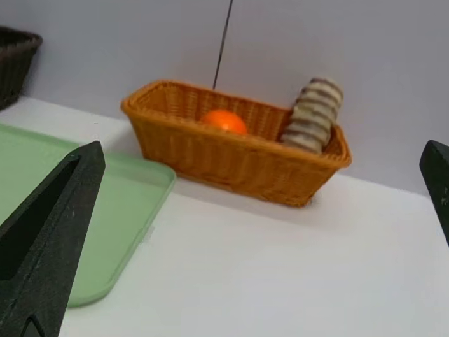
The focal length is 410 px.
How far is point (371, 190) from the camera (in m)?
0.648
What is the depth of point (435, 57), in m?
0.599
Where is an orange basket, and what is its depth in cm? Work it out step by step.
Position in the image: (234, 162)
Edges: (127, 115), (336, 170)
Size in pixels = sqrt((336 - 127)^2 + (170 - 115)^2) = 216 px
True size ≈ 25.5 cm
Distance from the camera = focal length * true size / size in pixels = 410 * 25.5 / 216 = 48.4 cm
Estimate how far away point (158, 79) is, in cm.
66.9
